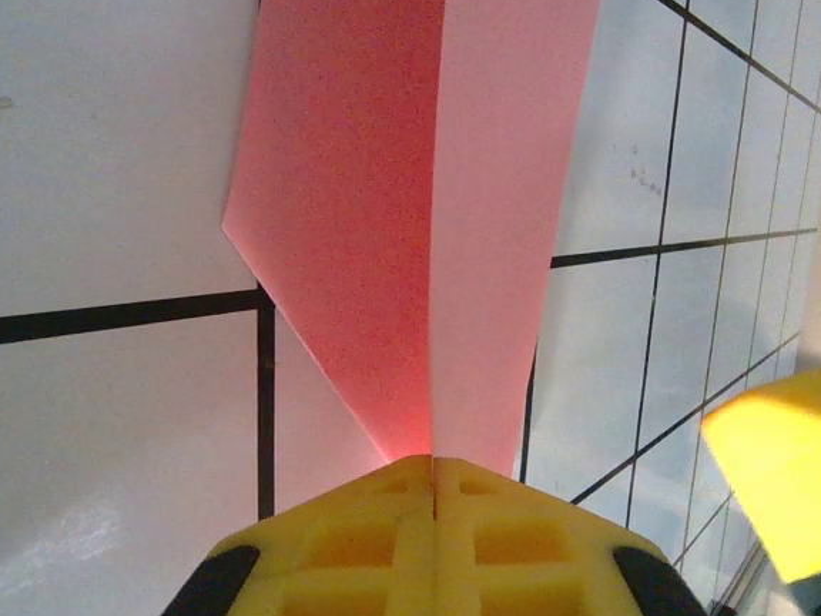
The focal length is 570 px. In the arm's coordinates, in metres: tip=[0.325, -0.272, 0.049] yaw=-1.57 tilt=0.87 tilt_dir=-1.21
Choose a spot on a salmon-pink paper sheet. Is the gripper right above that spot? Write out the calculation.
Salmon-pink paper sheet: pixel (367, 80)
Where the gripper would land: (291, 419)
Gap right in the image ≈ 0.018 m
Gap up in the image ≈ 0.070 m
Image right, in the arm's axes = (cos(yaw), sin(yaw)) = (cos(-1.57), sin(-1.57)) = (0.001, -1.000)
Image up, in the arm's axes = (-sin(yaw), cos(yaw)) = (1.000, 0.001)
Move = gap right · image right + gap up · image up = 0.018 · (0.001, -1.000) + 0.070 · (1.000, 0.001) = (0.070, -0.018) m
Goal = tip + move = (0.325, -0.272) + (0.070, -0.018) = (0.395, -0.290) m
Distance to move = √(0.070² + (-0.018)²) = 0.072 m
Lined up (within 0.02 m)? 0.072 ≥ 0.02, so no
